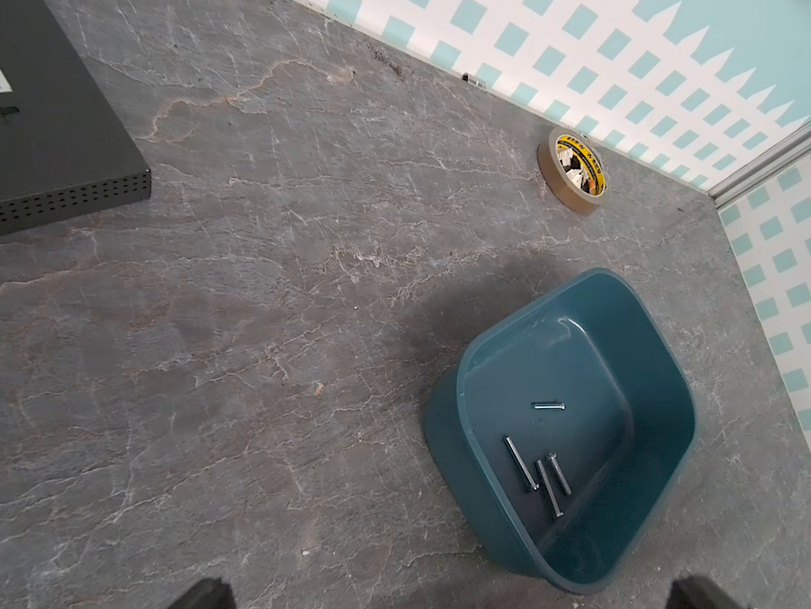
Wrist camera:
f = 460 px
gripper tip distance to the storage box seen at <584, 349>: 37 centimeters
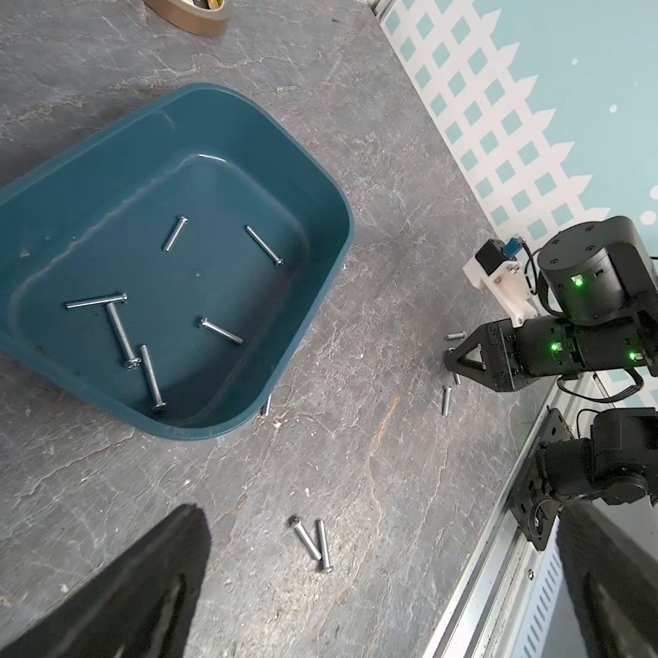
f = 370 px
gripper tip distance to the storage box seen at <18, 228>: 24 centimeters
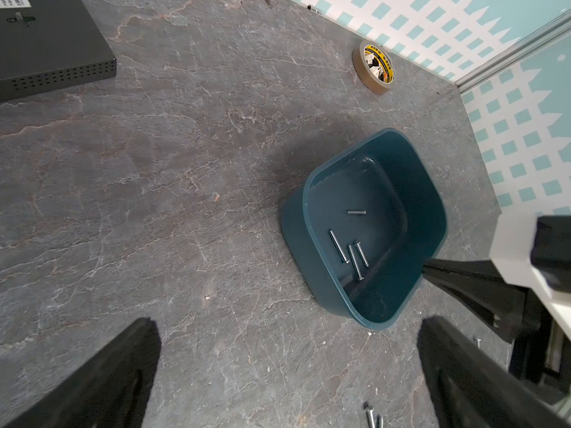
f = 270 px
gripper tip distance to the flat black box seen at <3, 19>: 29 centimeters
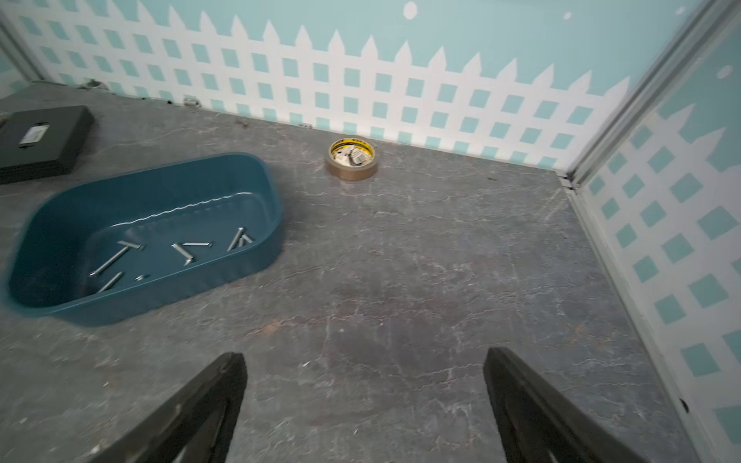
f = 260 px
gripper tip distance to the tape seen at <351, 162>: 39 centimeters
